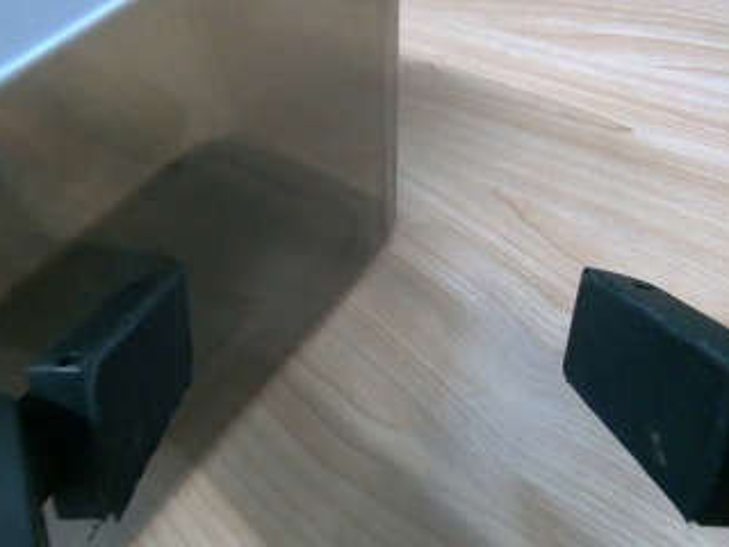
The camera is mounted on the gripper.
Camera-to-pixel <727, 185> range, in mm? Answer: Depth: 183 millimetres.
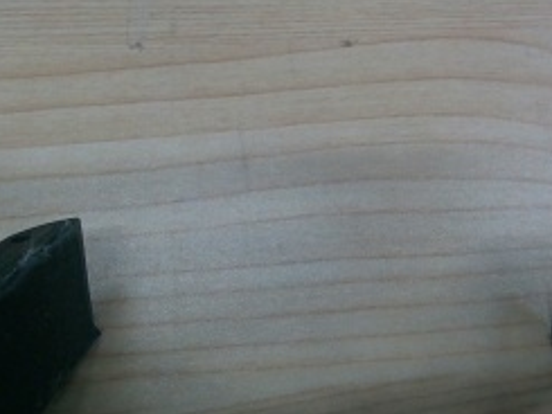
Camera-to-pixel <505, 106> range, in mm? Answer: Depth: 123 millimetres.
